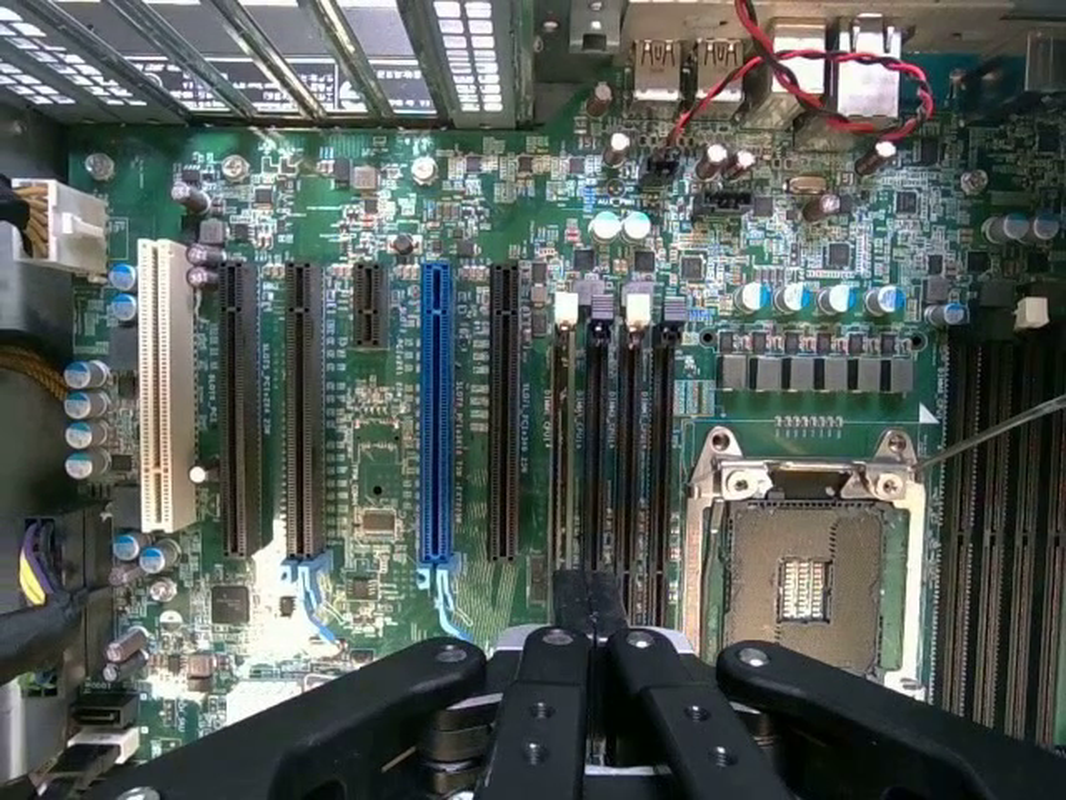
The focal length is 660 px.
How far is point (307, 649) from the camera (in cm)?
21.2
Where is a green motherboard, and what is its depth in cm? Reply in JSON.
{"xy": [382, 484], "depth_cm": 21.0}
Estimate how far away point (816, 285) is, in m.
0.206
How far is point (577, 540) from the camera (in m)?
0.208
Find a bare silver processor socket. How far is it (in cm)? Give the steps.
Location: (806, 567)
Edge pixels: (683, 559), (920, 563)
Size in the image = √((920 - 683)² + (563 - 559)²) = 237 px
Physical size ≈ 7.7 cm
Depth = focal length · physical size / size in the image = 660 · 7.7 / 237 = 21.4 cm
